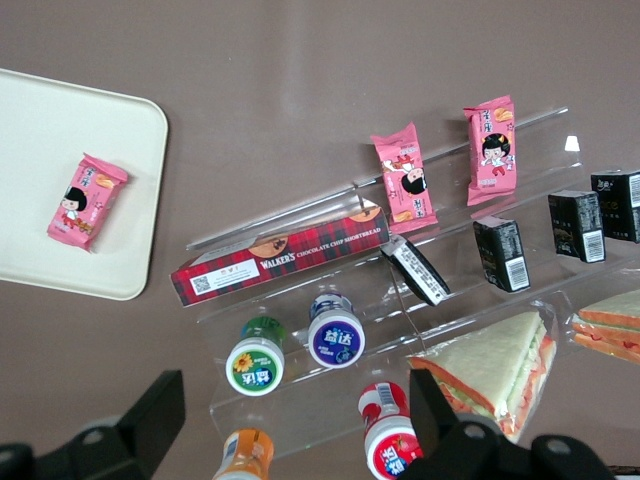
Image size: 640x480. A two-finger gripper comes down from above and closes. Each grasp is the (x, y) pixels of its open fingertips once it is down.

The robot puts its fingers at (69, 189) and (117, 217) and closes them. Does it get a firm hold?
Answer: Yes

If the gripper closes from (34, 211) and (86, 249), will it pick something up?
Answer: No

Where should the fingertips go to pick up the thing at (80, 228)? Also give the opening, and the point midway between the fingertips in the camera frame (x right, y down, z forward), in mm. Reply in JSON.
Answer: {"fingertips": [[72, 172], [127, 207]], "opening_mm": 80, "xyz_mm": [-290, -66, 496]}

